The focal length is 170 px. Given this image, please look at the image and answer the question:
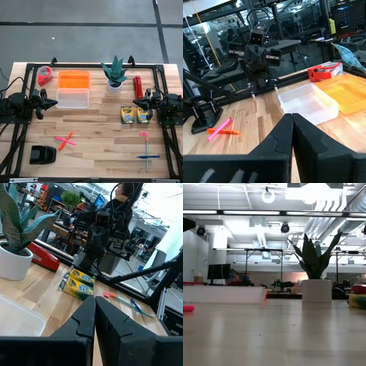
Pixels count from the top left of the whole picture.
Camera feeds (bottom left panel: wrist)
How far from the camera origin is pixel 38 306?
38.6 cm

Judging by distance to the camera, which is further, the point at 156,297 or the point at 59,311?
the point at 156,297

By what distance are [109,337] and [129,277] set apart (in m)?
0.714

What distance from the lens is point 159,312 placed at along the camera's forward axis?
726mm

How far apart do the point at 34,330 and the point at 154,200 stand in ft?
17.757

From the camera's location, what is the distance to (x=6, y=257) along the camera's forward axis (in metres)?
0.400

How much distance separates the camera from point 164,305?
2.449 feet

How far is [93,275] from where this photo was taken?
0.745 metres

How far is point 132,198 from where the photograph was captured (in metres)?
0.582

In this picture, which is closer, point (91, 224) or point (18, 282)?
point (18, 282)

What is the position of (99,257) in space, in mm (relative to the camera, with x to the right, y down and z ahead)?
(34, -76, 743)

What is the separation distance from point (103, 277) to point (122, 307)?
0.630 feet

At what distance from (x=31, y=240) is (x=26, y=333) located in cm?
24.3

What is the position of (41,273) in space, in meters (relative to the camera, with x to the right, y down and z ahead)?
(-0.171, -0.004, 0.557)

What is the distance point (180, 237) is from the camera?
15.489 feet

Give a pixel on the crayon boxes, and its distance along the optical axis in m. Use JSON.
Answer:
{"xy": [79, 282], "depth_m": 0.582}

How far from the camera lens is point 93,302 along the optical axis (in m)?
0.092

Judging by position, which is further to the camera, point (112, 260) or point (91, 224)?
point (112, 260)
